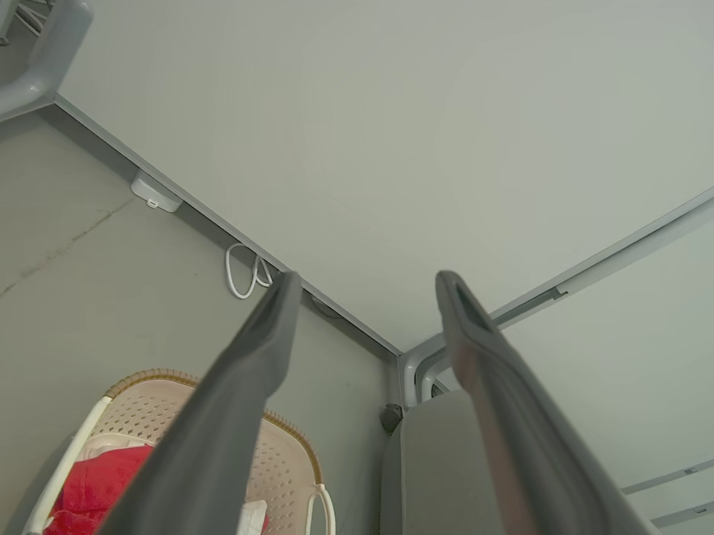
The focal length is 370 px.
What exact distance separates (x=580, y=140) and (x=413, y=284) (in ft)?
1.437

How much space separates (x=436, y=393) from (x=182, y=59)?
3.187ft

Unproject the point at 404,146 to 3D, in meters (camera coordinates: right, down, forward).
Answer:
(0.085, -0.215, 0.635)

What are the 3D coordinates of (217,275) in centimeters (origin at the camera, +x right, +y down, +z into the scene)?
(-28.5, 1.6, 76.6)

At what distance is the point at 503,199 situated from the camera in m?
0.685

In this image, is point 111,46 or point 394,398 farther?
point 394,398

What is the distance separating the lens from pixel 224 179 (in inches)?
27.39

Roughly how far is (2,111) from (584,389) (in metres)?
1.409

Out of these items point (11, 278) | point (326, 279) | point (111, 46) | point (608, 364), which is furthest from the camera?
point (608, 364)

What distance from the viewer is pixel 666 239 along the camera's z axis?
0.709 meters

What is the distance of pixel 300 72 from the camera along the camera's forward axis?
1.881 ft

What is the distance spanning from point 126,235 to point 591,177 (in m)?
0.858

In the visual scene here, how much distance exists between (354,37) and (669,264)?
800 millimetres

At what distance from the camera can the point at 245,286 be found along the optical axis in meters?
0.802

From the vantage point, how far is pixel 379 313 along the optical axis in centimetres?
89.1

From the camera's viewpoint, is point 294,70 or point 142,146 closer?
point 294,70

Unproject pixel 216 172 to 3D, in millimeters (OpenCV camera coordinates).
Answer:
(-261, -177, 687)

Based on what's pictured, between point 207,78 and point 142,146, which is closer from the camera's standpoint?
point 207,78

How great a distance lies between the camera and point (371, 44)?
54.2cm

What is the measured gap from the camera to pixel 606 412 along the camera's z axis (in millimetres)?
1062

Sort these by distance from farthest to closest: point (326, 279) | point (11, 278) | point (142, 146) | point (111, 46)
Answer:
point (326, 279) → point (142, 146) → point (111, 46) → point (11, 278)

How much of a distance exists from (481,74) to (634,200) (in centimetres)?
40.6

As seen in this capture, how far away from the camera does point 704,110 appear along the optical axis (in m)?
0.555
